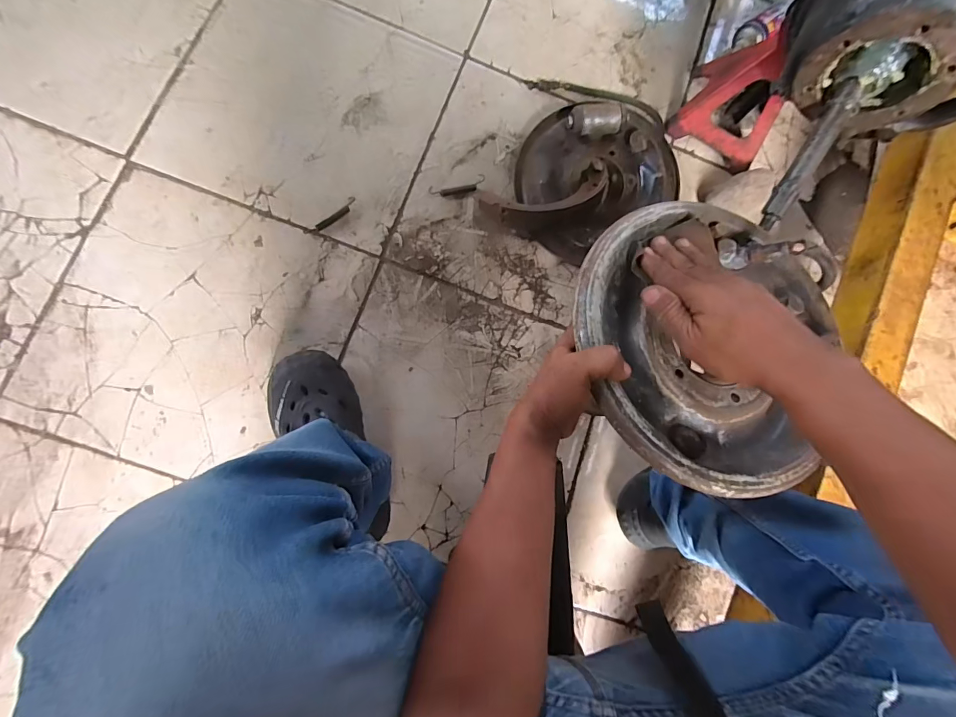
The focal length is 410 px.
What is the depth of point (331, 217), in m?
0.646
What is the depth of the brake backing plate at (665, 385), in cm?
37.0
